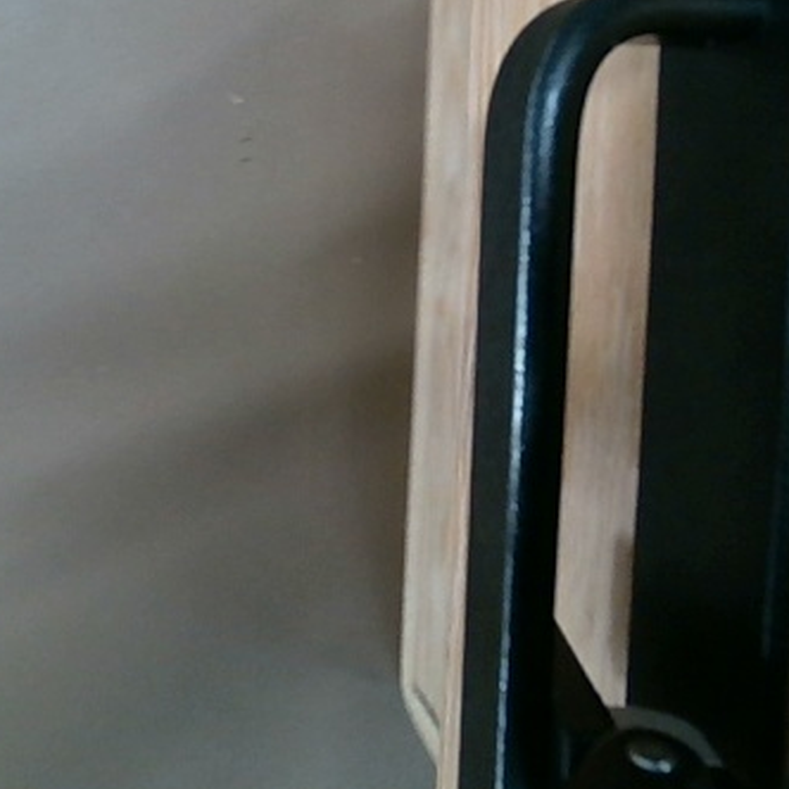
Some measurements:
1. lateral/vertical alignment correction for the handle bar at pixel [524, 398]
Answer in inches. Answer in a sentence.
Before approaching the handle bar at pixel [524, 398], the arm must first move 1.6 in right and 1.8 in up.
